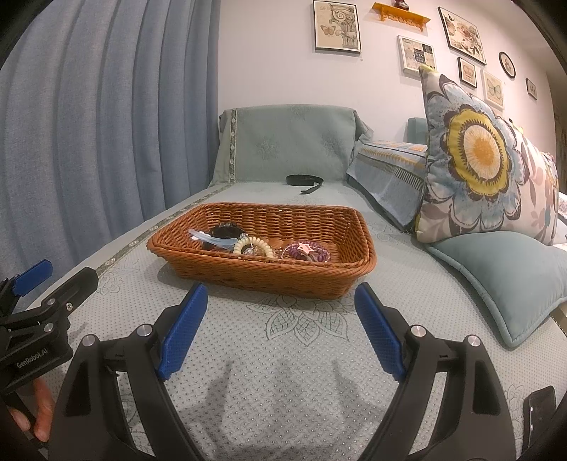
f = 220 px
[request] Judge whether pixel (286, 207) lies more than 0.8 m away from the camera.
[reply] nope
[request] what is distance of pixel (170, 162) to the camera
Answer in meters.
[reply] 0.807
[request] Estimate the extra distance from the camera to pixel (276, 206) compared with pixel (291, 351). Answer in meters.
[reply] 0.204
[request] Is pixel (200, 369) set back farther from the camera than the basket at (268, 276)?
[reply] nope
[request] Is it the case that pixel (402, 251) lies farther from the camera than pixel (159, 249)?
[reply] yep
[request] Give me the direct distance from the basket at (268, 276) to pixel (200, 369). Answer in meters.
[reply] 0.122
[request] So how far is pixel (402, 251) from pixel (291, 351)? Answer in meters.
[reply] 0.296
